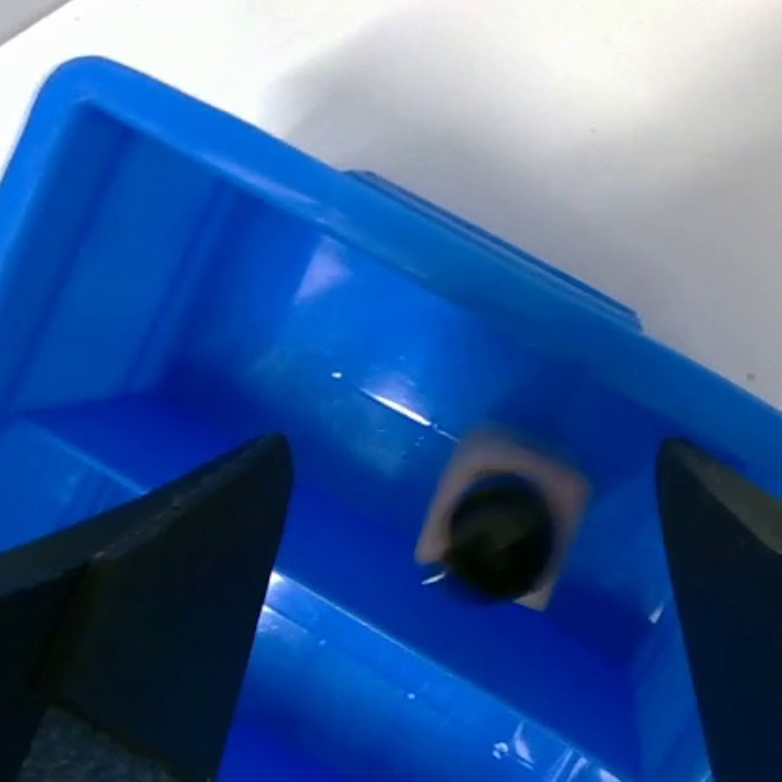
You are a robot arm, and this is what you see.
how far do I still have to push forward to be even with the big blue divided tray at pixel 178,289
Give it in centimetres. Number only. 7.9
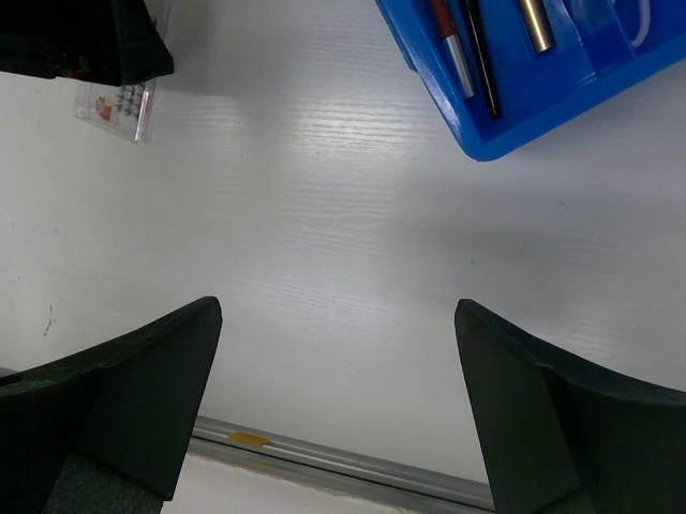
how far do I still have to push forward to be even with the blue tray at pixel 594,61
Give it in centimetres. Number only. 16.9
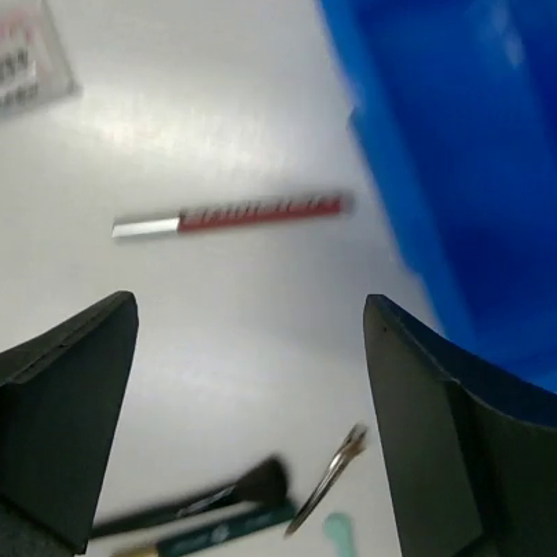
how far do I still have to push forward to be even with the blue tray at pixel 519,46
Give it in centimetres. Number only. 16.7
